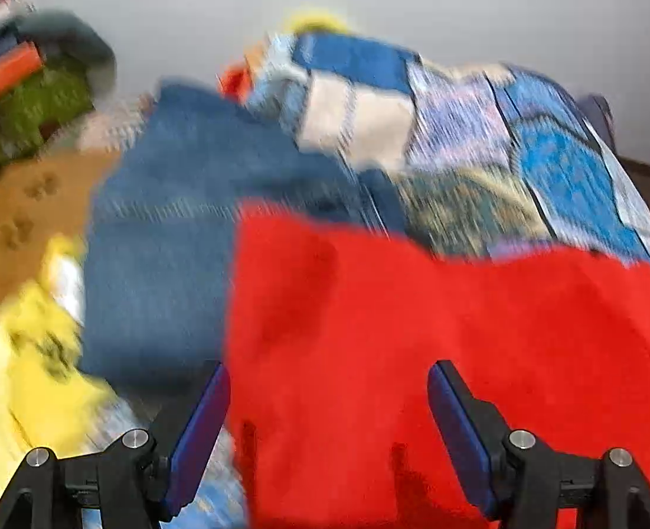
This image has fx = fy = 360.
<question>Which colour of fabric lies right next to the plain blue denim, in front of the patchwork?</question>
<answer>The red fabric.</answer>
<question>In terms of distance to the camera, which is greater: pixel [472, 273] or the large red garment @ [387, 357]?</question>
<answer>Pixel [472, 273].</answer>
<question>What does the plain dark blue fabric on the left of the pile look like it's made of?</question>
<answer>It looks like it's made of denim.</answer>
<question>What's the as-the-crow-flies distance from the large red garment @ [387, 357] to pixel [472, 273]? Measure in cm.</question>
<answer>11.0cm.</answer>
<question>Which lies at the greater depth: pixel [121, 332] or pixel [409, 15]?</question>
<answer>Pixel [409, 15].</answer>
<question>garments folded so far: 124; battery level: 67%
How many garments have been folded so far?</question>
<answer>124 garments.</answer>
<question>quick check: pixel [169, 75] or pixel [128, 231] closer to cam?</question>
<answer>Pixel [128, 231].</answer>
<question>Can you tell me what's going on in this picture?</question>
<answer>Two black gripper fingers are in front of a pile of clothes and fabrics, including a bright red piece, blue denim, a patchwork piece and something yellow.</answer>
